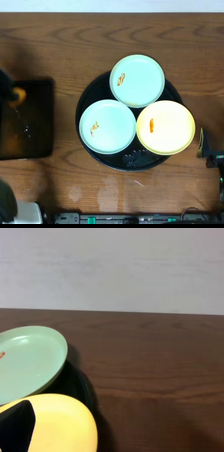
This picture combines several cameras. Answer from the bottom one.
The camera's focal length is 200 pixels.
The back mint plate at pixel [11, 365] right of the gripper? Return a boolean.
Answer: False
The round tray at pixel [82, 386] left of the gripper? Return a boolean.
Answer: True
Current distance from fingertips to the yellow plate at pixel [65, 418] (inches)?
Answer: It measures 7.4 inches.
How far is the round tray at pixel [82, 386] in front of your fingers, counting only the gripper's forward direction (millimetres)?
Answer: The round tray at pixel [82, 386] is 183 millimetres ahead.
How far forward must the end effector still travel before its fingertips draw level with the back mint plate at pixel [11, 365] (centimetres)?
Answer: That'd be 23.2 centimetres.
